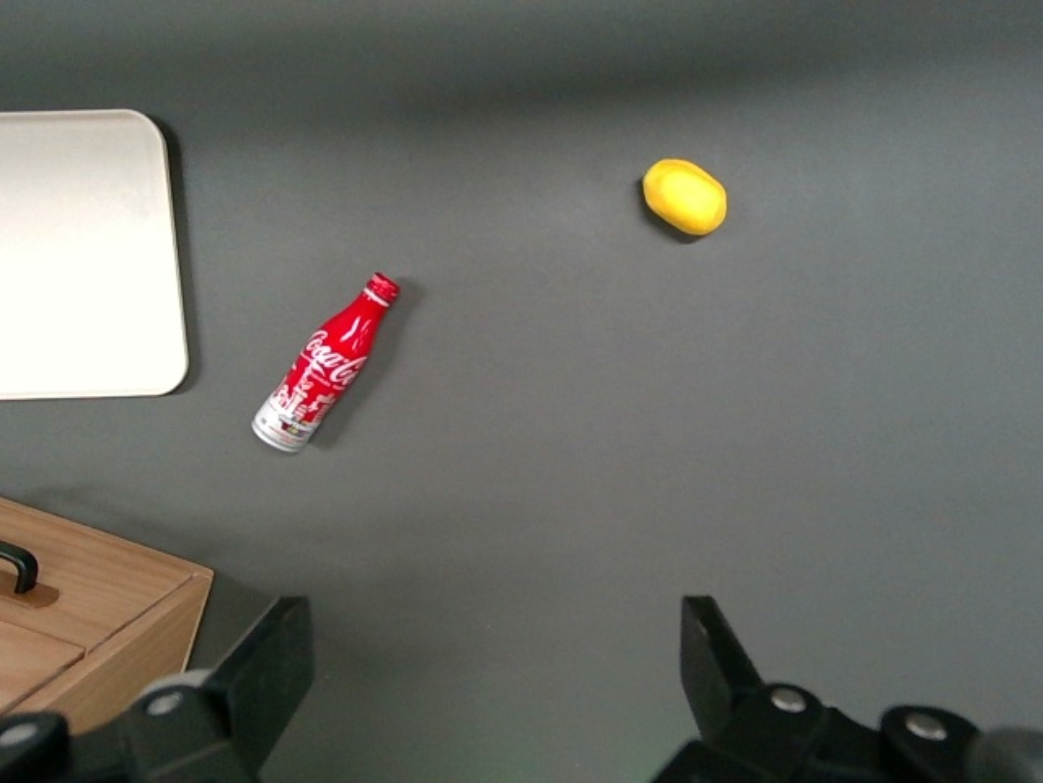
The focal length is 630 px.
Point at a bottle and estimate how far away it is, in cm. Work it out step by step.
Pixel: (334, 354)
Opposite edges: (271, 444), (389, 278)
Size in pixels = sqrt((389 - 271)^2 + (444 - 278)^2) = 204 px
Actual size ≈ 18.3 cm
Depth = focal length * actual size / size in pixels = 630 * 18.3 / 204 = 56.5 cm
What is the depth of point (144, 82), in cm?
58.2
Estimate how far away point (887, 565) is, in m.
0.638
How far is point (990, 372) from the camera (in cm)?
61.6
